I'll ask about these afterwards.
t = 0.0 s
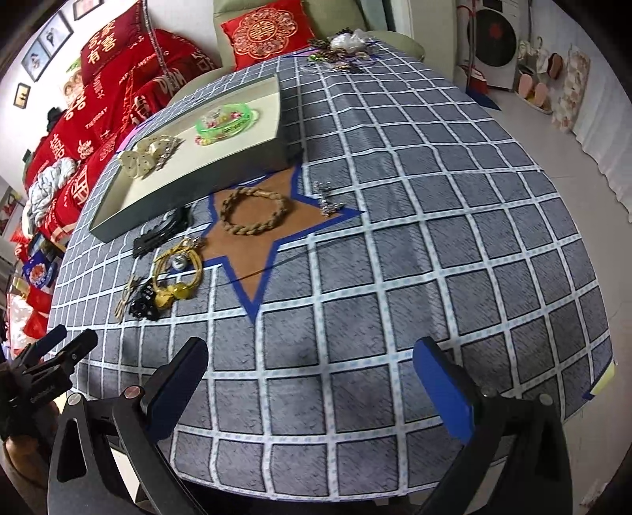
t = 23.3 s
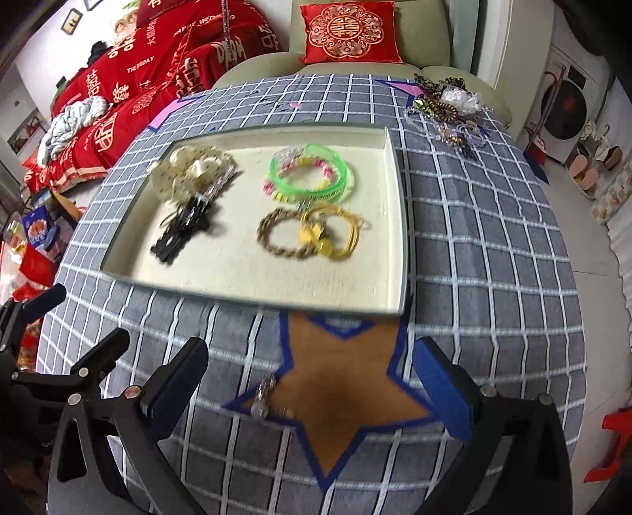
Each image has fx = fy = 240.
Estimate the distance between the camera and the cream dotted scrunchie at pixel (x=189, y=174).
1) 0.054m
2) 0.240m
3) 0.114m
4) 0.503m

2

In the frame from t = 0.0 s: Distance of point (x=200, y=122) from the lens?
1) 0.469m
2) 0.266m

2

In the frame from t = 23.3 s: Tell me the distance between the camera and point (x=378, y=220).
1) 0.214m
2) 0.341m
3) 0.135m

1

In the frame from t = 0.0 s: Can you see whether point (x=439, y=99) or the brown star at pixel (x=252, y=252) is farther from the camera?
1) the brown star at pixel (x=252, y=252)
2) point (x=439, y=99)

2

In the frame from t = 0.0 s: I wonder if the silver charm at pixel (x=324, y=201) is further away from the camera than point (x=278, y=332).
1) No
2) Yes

2

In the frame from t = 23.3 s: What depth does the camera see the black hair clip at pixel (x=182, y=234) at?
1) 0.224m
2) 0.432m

1

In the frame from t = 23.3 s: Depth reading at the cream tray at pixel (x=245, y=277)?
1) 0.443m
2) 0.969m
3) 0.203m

3

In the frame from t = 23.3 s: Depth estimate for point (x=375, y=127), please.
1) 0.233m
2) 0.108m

1

